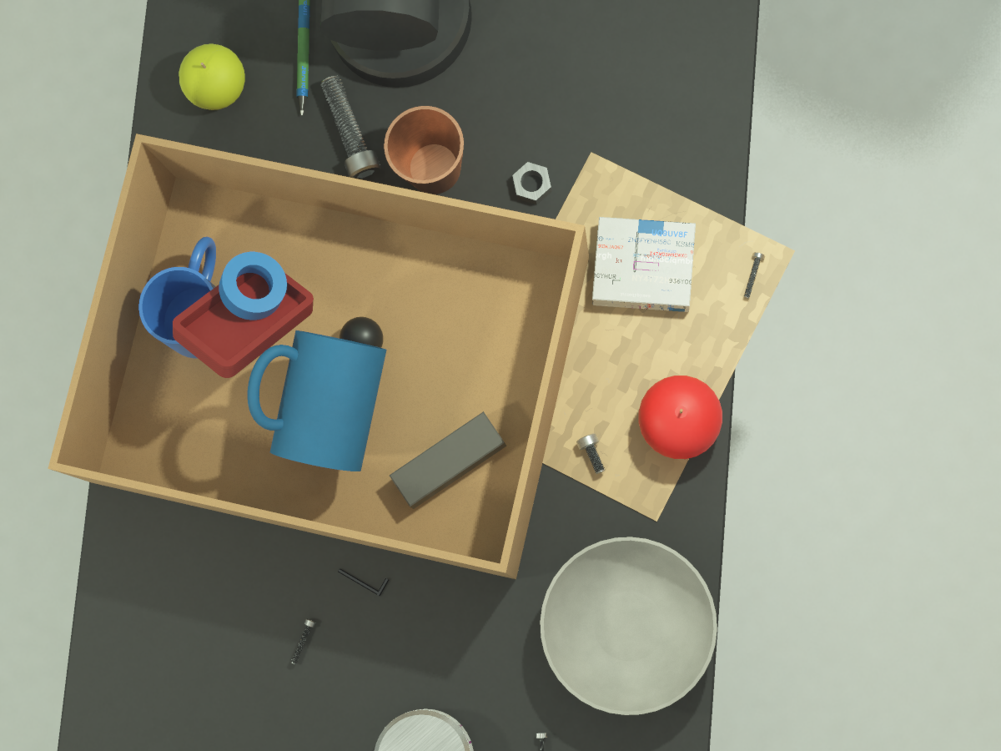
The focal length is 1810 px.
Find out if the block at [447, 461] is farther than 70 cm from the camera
Yes
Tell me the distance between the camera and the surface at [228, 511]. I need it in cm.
155 cm
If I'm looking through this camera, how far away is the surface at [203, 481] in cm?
164 cm
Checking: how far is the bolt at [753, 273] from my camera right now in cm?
162 cm
